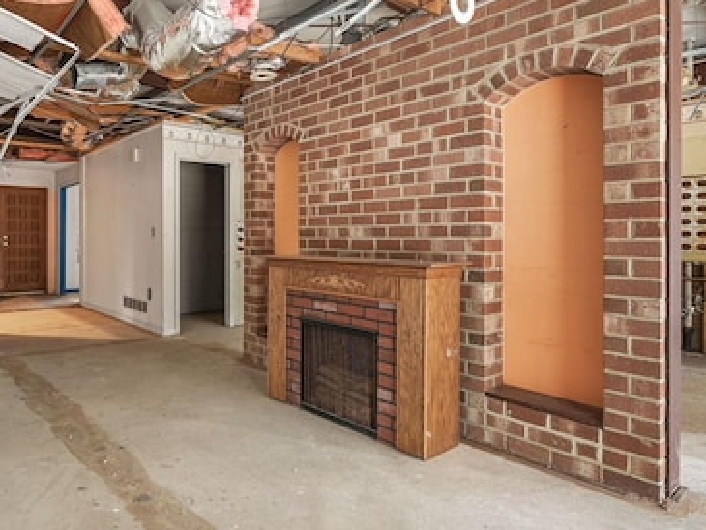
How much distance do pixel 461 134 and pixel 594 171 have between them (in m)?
0.67

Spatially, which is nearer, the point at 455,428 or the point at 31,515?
the point at 31,515

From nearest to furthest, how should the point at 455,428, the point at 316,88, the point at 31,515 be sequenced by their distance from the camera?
the point at 31,515, the point at 455,428, the point at 316,88

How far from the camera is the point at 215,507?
214cm

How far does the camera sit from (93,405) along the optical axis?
126 inches

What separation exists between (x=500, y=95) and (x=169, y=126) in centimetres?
403

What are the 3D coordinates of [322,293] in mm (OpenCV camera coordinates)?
(-216, 165, 3177)

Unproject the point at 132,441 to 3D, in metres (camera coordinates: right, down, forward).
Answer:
(-1.23, 0.98, 2.70)

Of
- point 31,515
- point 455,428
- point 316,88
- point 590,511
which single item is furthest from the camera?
point 316,88

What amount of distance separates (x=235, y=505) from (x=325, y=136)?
8.26ft

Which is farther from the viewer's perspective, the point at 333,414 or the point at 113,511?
the point at 333,414

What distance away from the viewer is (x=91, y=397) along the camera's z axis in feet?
11.0

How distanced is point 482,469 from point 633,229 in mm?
1323

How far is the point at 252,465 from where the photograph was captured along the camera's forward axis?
100 inches

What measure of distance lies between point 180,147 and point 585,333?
183 inches

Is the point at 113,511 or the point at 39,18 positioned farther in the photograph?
the point at 39,18

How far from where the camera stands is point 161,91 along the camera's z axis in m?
5.00

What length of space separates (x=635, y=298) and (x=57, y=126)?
667cm

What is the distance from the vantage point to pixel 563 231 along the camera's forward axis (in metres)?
2.87

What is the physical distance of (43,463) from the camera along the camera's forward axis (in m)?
2.39

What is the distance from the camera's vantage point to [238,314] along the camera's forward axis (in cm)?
650

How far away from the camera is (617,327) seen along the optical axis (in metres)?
2.56

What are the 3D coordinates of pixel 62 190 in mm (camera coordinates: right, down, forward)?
(-5652, -1447, 8924)
